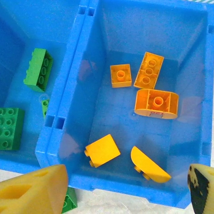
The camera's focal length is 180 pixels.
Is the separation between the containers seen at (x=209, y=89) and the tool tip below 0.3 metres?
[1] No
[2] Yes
[2]
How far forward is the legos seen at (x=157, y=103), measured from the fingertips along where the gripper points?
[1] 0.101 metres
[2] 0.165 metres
[2]
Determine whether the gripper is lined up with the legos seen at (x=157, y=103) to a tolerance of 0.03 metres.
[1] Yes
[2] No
[2]
